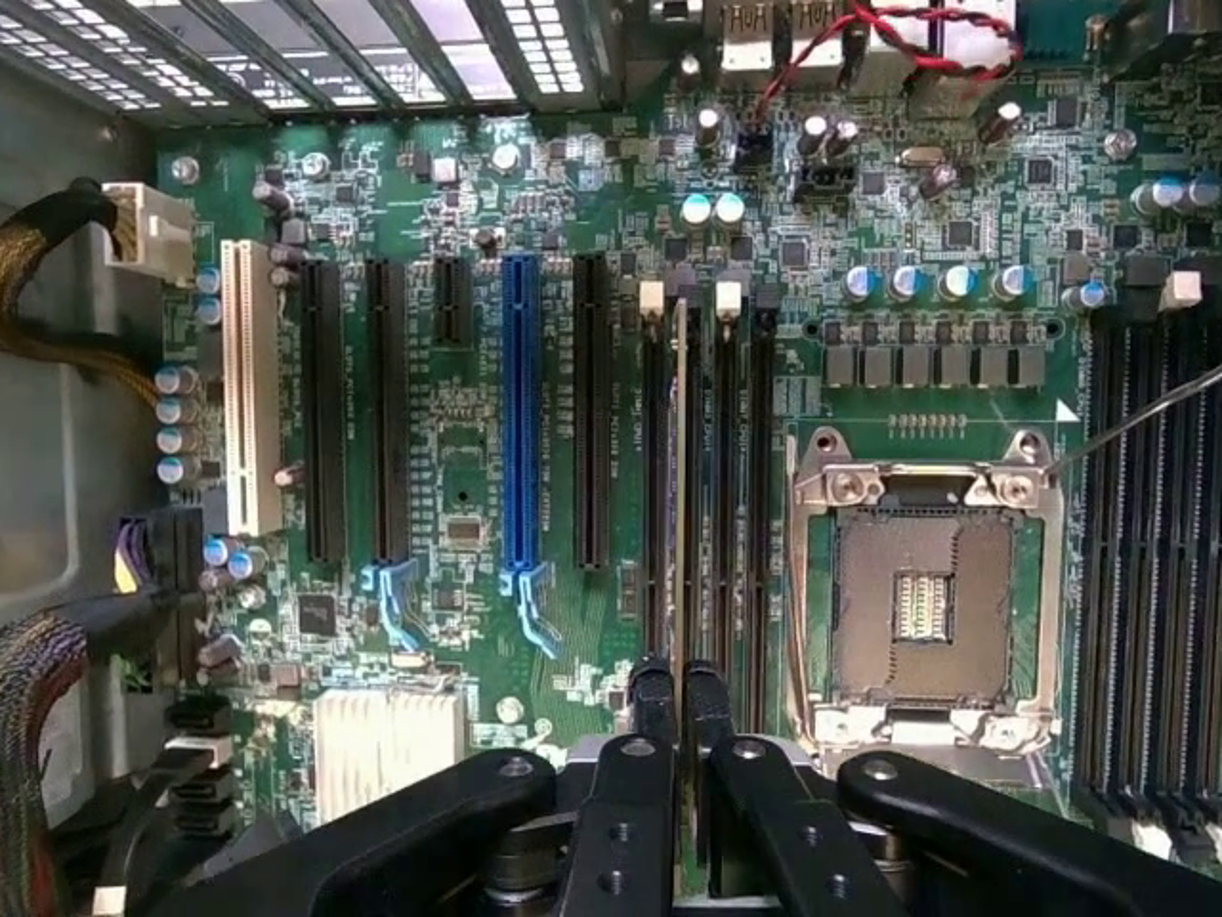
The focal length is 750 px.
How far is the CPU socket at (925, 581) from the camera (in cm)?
21.6
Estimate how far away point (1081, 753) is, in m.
0.212
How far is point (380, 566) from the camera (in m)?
0.220
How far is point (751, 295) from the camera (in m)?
0.213
